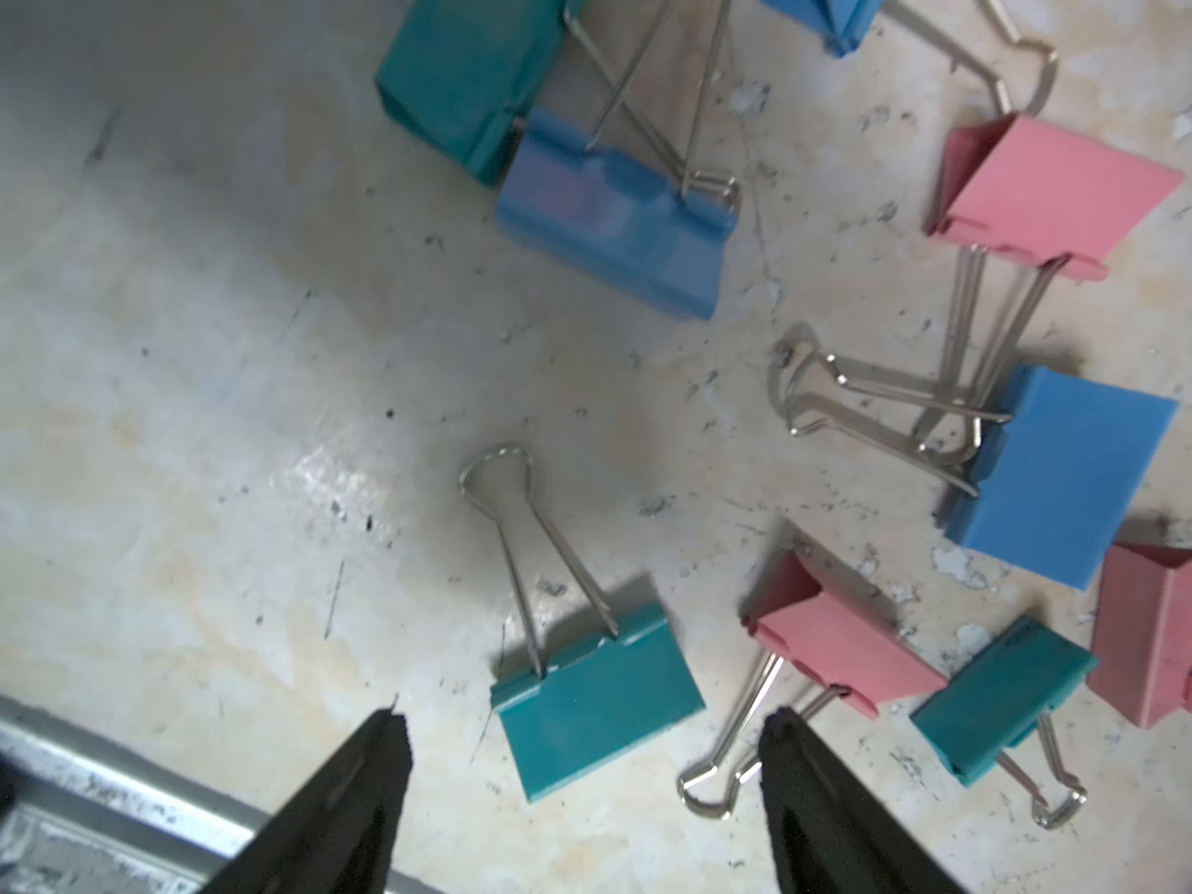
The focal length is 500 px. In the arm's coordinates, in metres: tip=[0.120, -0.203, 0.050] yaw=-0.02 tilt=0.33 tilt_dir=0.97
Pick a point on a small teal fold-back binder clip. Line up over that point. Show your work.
Small teal fold-back binder clip: at (612, 690)
Spot straight below the gripper: (564, 612)
Error right in the picture: about 0.010 m
Error up in the picture: about -0.015 m
Picture right, in the arm's axes = (cos(yaw), sin(yaw)) = (cos(-0.02), sin(-0.02)) = (1.000, -0.020)
Picture up, in the arm's axes = (-sin(yaw), cos(yaw)) = (0.020, 1.000)
Move = error right * picture right + error up * picture up = 0.010 * (1.000, -0.020) + (-0.015) * (0.020, 1.000) = (0.010, -0.015) m
New position = tip + move = (0.120, -0.203) + (0.010, -0.015) = (0.130, -0.218) m
Length of the move = sqrt(0.010^2 + (-0.015)^2) = 0.018 m
Lined up before moving (within 0.02 m)? 0.018 < 0.02, so yes
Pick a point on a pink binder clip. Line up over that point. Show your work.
Pink binder clip: at (1159, 638)
Spot straight below the gripper: (564, 612)
Error right in the picture: about 0.181 m
Error up in the picture: about -0.015 m
Picture right, in the arm's axes = (cos(yaw), sin(yaw)) = (cos(-0.02), sin(-0.02)) = (1.000, -0.020)
Picture up, in the arm's axes = (-sin(yaw), cos(yaw)) = (0.020, 1.000)
Move = error right * picture right + error up * picture up = 0.181 * (1.000, -0.020) + (-0.015) * (0.020, 1.000) = (0.181, -0.019) m
New position = tip + move = (0.120, -0.203) + (0.181, -0.019) = (0.301, -0.222) m
Length of the move = sqrt(0.181^2 + (-0.019)^2) = 0.182 m
Lined up before moving (within 0.02 m)? 0.182 >= 0.02, so no
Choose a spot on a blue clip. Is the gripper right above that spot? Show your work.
Blue clip: at (1059, 467)
Spot straight below the gripper: (564, 612)
Error right in the picture: about 0.134 m
Error up in the picture: about 0.037 m
Picture right, in the arm's axes = (cos(yaw), sin(yaw)) = (cos(-0.02), sin(-0.02)) = (1.000, -0.020)
Picture up, in the arm's axes = (-sin(yaw), cos(yaw)) = (0.020, 1.000)
Move = error right * picture right + error up * picture up = 0.134 * (1.000, -0.020) + 0.037 * (0.020, 1.000) = (0.135, 0.034) m
New position = tip + move = (0.120, -0.203) + (0.135, 0.034) = (0.255, -0.169) m
Length of the move = sqrt(0.135^2 + 0.034^2) = 0.139 m
Lined up (within 0.02 m)? 0.139 >= 0.02, so no
